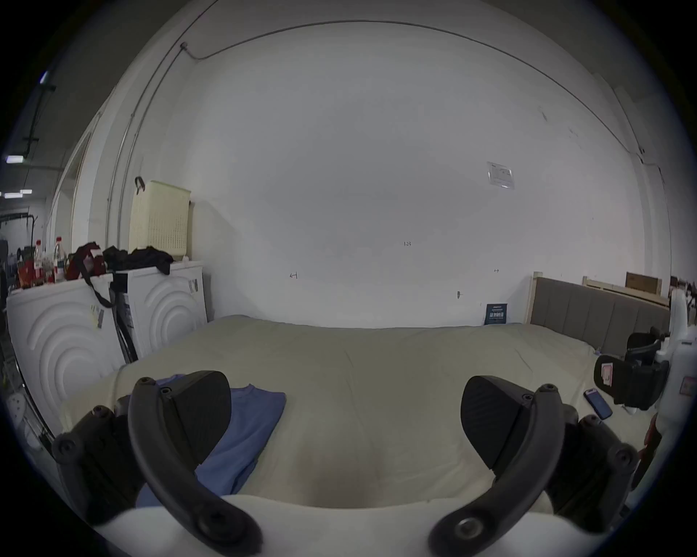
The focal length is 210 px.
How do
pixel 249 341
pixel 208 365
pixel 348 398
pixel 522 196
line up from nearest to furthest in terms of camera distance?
1. pixel 348 398
2. pixel 208 365
3. pixel 249 341
4. pixel 522 196

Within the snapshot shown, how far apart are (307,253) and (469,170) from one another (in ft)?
3.696

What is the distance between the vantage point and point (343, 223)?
1.118 metres

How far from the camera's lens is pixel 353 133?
1045 mm

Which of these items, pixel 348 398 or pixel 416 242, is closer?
pixel 348 398

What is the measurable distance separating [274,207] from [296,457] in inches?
46.86

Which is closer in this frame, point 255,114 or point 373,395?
point 373,395

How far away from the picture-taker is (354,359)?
29.20 inches

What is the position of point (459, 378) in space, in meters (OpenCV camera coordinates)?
(0.370, 0.331, 0.574)

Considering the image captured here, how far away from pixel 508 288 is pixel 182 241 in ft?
7.189

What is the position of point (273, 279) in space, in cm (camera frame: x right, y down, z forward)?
(-44.8, -0.2, 117.9)

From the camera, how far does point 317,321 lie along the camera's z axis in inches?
46.79

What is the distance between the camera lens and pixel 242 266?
118.5cm

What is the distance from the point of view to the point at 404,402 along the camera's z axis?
48.6cm

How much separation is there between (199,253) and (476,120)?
7.075 feet

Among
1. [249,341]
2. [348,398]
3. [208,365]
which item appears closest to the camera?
[348,398]

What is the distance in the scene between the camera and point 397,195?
1081 mm

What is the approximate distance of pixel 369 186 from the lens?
108.5 cm

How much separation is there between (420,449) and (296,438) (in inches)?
10.60

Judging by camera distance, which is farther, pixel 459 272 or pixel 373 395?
pixel 459 272

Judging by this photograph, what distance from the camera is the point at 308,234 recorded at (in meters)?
1.137

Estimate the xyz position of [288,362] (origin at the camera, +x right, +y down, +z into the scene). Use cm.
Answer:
(-21.9, 30.0, 68.4)

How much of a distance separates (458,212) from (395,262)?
49.3 centimetres
